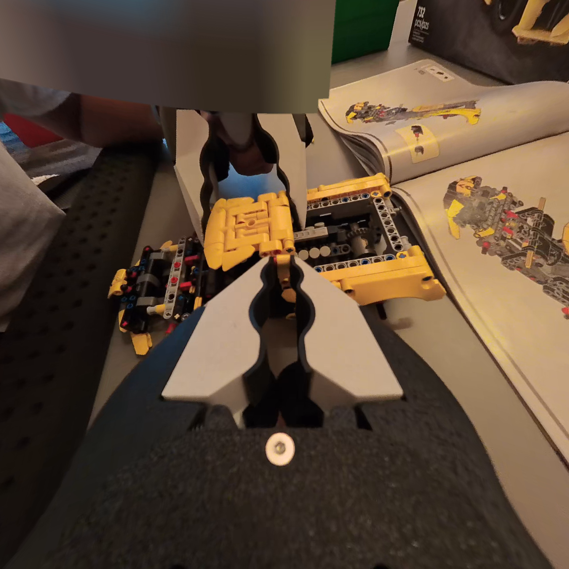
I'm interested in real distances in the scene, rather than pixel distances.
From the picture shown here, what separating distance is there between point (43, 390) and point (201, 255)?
15.5 cm

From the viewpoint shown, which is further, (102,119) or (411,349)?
(102,119)

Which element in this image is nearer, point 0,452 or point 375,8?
point 0,452

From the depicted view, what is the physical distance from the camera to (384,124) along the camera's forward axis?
0.27m

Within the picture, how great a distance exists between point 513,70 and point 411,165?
23.0 centimetres

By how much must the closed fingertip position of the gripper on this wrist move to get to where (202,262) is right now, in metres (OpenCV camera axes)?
(-0.065, -0.003, 0.039)

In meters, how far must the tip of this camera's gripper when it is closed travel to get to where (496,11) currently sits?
0.43

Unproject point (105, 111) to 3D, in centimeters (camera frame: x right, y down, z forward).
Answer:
(-23.3, -22.6, 31.1)

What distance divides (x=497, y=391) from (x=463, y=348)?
1.13 inches

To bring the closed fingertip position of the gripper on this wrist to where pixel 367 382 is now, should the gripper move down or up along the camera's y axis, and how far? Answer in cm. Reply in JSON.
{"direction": "down", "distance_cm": 4.2}

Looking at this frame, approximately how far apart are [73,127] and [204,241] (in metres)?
0.34

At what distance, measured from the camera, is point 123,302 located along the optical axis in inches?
8.20

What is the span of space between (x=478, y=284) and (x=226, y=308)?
189mm

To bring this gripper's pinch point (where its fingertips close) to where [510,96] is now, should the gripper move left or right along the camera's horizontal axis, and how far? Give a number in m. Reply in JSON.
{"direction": "right", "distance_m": 0.223}

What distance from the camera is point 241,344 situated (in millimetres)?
78

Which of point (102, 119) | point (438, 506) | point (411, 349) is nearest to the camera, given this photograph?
point (438, 506)

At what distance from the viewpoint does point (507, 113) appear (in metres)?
0.22

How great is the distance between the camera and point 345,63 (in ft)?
1.43

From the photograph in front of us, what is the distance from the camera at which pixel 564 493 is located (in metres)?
0.12

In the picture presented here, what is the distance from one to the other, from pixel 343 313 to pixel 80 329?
230 millimetres

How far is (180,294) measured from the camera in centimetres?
19.6

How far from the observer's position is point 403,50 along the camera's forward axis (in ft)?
1.37

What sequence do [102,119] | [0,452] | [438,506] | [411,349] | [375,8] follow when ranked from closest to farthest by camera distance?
[438,506]
[411,349]
[0,452]
[102,119]
[375,8]

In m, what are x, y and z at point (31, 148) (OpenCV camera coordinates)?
(-2.443, -1.316, 2.303)

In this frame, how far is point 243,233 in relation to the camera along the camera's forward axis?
0.16m

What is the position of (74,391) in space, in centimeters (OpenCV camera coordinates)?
(-16.0, 8.2, 18.2)

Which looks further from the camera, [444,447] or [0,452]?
[0,452]
